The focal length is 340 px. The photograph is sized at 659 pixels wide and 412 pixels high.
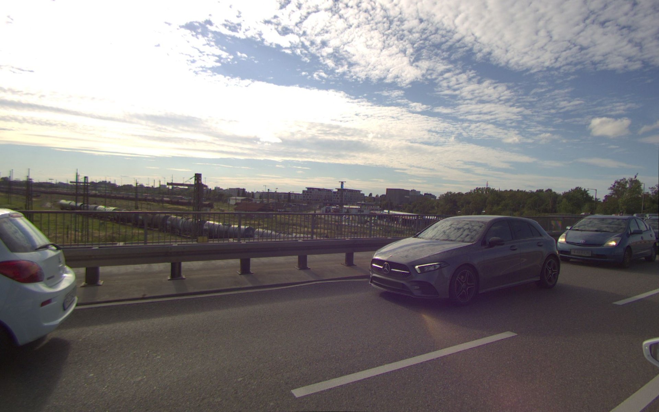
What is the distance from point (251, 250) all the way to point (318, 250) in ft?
5.07

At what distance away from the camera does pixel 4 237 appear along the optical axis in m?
3.05

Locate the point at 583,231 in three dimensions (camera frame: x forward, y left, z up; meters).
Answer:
(9.93, -7.39, -0.65)

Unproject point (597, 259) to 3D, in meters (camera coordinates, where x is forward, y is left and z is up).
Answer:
(10.73, -8.43, -1.55)

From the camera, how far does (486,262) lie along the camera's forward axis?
5.83 m

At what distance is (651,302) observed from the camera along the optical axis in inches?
222

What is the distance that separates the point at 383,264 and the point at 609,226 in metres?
9.75

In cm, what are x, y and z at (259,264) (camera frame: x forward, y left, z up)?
(759, 162, -120)

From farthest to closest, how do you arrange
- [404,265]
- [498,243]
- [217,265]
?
[217,265]
[498,243]
[404,265]

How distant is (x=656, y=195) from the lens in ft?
256

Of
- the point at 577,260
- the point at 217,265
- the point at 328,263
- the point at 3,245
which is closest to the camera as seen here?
the point at 3,245

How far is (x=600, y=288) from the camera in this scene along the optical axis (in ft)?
21.7

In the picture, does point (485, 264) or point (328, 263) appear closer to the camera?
point (485, 264)

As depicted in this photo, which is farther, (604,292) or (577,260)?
(577,260)

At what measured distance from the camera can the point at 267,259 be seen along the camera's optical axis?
8111 millimetres

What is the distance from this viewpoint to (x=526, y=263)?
6.43m

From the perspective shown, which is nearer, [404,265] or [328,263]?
[404,265]

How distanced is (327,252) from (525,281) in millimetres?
4738

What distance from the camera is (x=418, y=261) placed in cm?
534

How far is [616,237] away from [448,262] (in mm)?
7839

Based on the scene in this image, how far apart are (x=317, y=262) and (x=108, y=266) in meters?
4.32

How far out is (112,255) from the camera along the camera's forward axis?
573cm

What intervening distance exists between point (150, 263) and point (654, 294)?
981 centimetres
